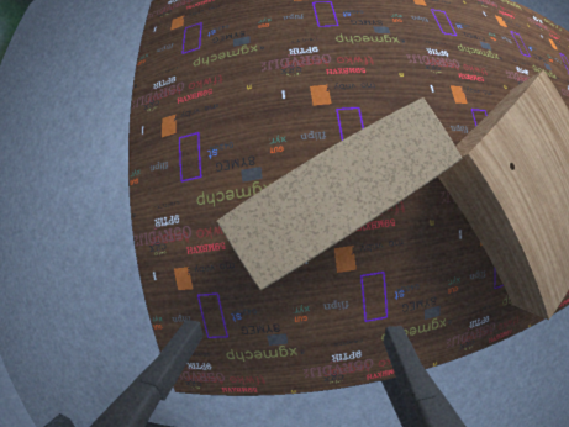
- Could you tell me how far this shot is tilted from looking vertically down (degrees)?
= 5
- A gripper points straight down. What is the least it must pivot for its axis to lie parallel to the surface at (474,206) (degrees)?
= 0
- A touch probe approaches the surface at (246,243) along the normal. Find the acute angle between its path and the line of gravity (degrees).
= 0
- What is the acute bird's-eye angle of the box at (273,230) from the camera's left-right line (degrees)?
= 32
